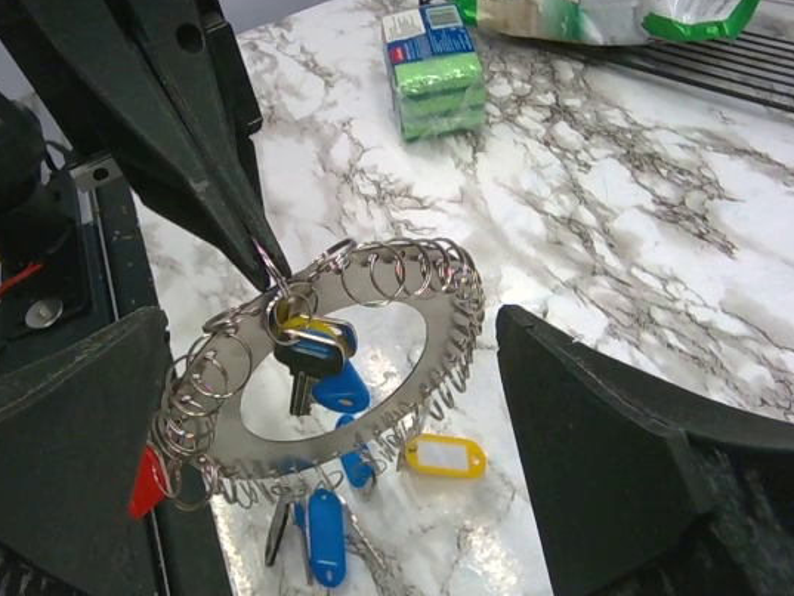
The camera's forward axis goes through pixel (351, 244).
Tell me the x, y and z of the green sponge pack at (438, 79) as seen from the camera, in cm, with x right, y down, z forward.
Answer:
(7.2, -13.7, 48.1)
